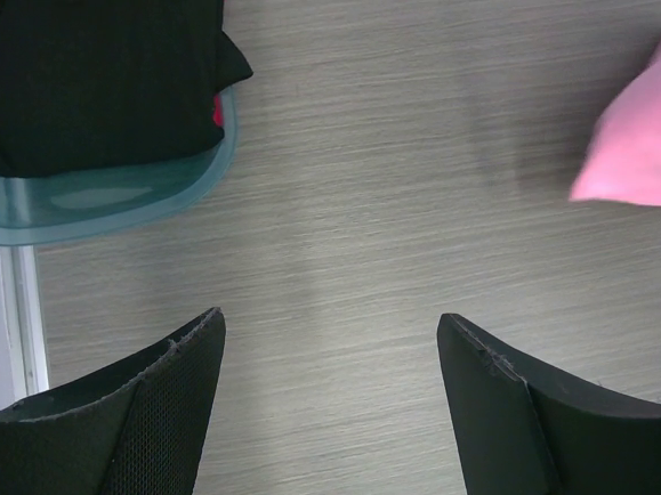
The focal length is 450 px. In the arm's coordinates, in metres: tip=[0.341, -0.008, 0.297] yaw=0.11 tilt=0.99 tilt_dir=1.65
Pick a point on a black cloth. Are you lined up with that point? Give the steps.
Black cloth: at (101, 76)
Spot straight below the gripper: (323, 316)
Gap right in the picture ≈ -0.185 m
Gap up in the picture ≈ 0.195 m
Picture right, in the arm's axes = (cos(yaw), sin(yaw)) = (cos(0.11), sin(0.11)) = (0.994, 0.110)
Picture up, in the arm's axes = (-sin(yaw), cos(yaw)) = (-0.110, 0.994)
Move = gap right * picture right + gap up * picture up = -0.185 * (0.994, 0.110) + 0.195 * (-0.110, 0.994) = (-0.205, 0.173) m
New position = tip + move = (0.341, -0.008) + (-0.205, 0.173) = (0.136, 0.165) m
Length of the move = sqrt((-0.205)^2 + 0.173^2) = 0.268 m
Lined up (within 0.02 m)? 0.268 >= 0.02, so no
